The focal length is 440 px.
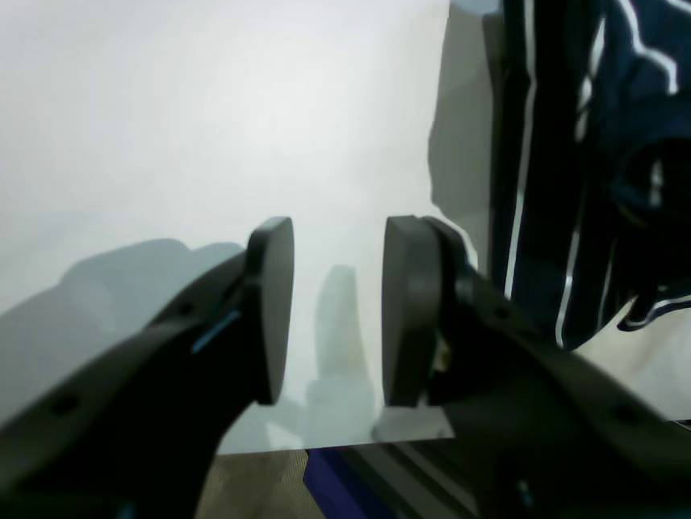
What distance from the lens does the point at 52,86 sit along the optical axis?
155 millimetres

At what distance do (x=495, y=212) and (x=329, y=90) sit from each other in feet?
0.38

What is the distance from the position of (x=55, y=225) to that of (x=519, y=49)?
0.23 meters

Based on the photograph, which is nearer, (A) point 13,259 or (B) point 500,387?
(B) point 500,387

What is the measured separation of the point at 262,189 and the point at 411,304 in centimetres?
12.3

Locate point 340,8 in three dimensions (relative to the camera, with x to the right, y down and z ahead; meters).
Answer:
(-0.002, -0.107, 0.187)

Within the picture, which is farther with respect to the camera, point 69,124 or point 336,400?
point 336,400

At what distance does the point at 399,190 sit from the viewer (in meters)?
0.22

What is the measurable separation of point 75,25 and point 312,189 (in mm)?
105

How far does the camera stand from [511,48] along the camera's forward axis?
223 millimetres

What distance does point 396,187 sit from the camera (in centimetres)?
22.0

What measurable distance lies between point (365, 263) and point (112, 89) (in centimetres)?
13.0

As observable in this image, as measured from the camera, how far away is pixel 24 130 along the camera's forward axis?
0.16 m

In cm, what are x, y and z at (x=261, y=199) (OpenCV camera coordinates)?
(-3.7, -2.6, 19.4)

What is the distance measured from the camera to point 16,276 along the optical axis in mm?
166

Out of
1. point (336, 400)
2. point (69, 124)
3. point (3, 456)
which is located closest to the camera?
point (3, 456)

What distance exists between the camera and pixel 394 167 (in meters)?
0.22

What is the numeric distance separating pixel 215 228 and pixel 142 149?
4.1 cm

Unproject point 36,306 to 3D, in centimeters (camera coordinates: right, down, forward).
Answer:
(-11.9, 1.8, 17.2)

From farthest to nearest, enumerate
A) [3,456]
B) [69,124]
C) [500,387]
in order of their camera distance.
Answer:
[69,124]
[500,387]
[3,456]

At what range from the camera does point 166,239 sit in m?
0.18

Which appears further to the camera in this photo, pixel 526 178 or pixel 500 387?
pixel 526 178

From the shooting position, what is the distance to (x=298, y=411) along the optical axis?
23.1 cm
